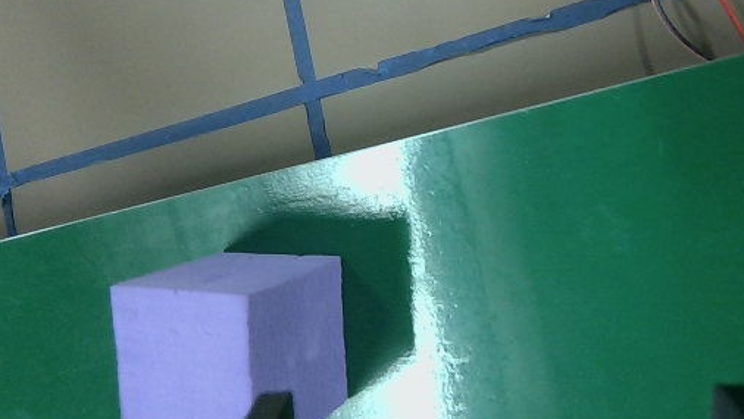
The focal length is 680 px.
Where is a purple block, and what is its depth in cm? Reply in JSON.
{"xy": [218, 330], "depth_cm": 22.4}
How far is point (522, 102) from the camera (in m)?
0.32
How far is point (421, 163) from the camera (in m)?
0.26
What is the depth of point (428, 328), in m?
0.26
